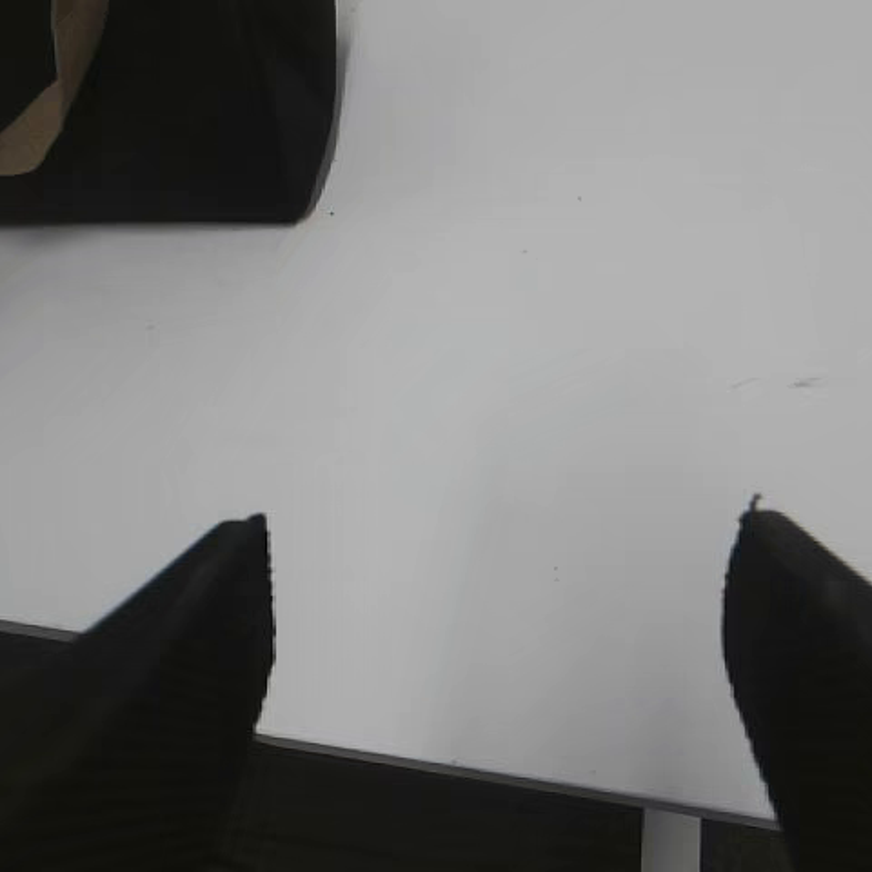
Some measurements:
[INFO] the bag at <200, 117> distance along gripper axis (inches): 13
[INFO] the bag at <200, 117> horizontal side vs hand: left
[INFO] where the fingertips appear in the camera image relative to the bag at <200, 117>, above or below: below
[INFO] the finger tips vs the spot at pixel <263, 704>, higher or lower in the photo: higher
